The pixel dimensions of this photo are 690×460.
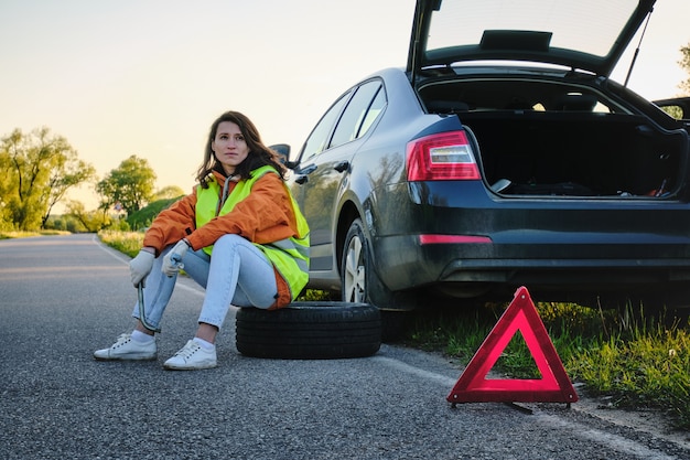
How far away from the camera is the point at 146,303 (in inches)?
187

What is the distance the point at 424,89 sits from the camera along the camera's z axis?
19.4 feet

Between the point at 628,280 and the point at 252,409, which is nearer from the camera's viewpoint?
the point at 252,409

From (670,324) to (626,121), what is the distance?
1.26 metres

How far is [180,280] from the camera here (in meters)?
12.2

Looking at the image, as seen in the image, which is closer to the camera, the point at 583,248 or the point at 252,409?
the point at 252,409

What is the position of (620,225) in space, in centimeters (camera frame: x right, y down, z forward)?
(142, -2, 443)

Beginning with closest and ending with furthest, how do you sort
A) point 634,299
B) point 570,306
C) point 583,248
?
point 583,248 → point 634,299 → point 570,306

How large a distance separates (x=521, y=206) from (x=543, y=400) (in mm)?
1165

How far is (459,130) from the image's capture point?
4.43 m

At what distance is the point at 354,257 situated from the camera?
18.3ft

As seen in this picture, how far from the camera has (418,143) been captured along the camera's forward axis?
4488mm

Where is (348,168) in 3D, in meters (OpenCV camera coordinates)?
(0.03, -0.40, 5.59)

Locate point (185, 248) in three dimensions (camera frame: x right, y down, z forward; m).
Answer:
(-0.83, 0.10, 4.46)

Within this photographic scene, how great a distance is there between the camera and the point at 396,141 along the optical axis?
4.78m

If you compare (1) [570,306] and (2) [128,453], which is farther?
(1) [570,306]

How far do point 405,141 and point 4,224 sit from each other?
78295 mm

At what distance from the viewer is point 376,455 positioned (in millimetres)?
2824

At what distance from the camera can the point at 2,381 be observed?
4.10 meters

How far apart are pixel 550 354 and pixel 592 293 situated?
152cm

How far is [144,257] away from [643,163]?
2.98m

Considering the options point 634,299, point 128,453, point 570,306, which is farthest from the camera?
point 570,306

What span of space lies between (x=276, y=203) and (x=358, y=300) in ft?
3.44
